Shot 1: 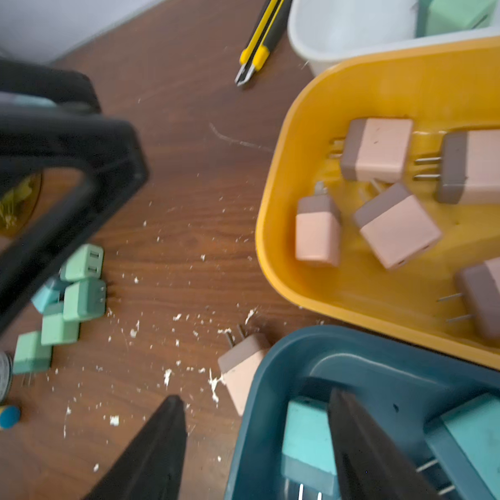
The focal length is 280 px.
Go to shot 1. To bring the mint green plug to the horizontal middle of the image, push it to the right.
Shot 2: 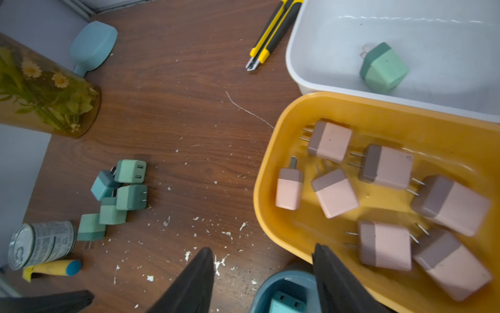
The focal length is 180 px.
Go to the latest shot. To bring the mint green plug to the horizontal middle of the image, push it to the left.
